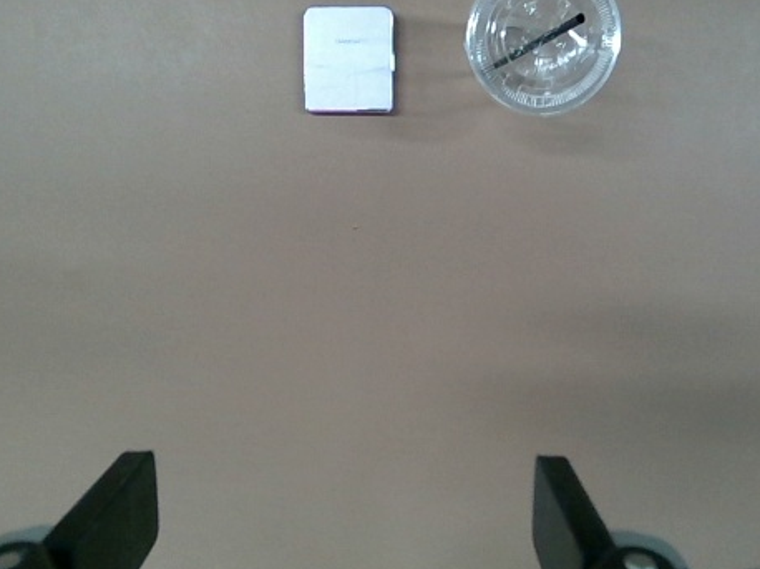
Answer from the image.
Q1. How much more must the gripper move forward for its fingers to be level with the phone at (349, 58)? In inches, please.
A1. Looks like 15.6 inches.

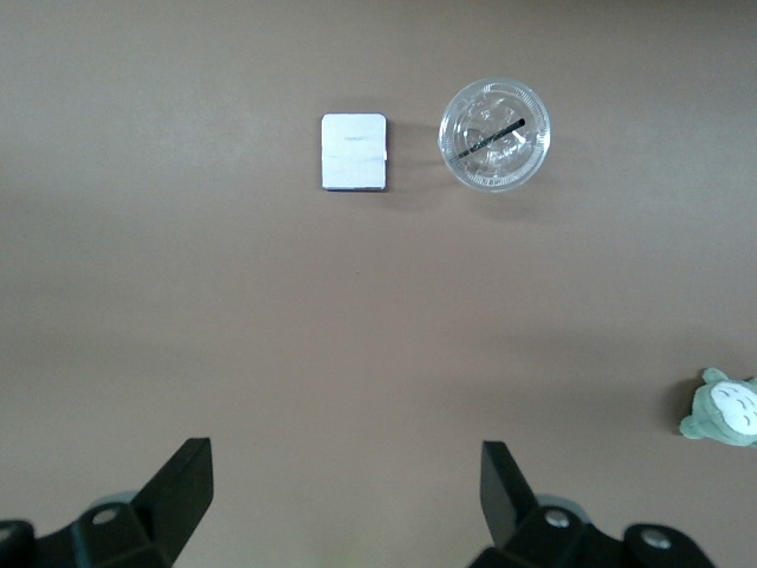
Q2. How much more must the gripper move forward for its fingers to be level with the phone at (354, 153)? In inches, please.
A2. Looks like 15.6 inches.

